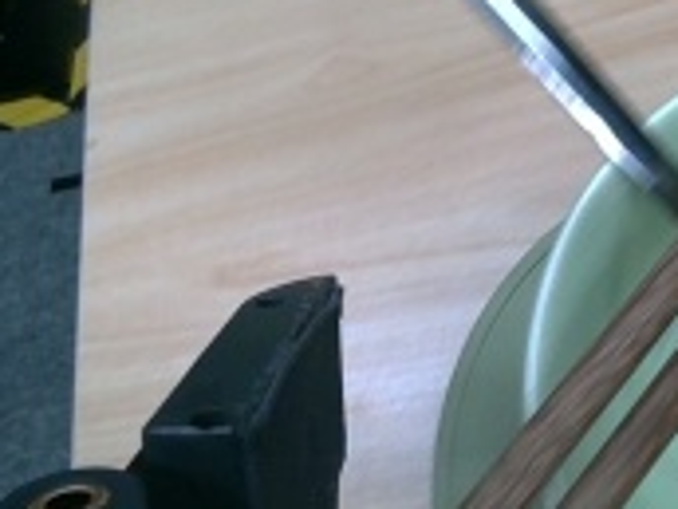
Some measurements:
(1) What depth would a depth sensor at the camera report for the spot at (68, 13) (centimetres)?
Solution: 124.3
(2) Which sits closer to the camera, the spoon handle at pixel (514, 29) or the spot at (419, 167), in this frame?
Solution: spoon handle at pixel (514, 29)
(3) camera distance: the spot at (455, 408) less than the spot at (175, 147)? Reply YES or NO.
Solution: YES
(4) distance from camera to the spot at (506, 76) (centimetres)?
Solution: 23.1
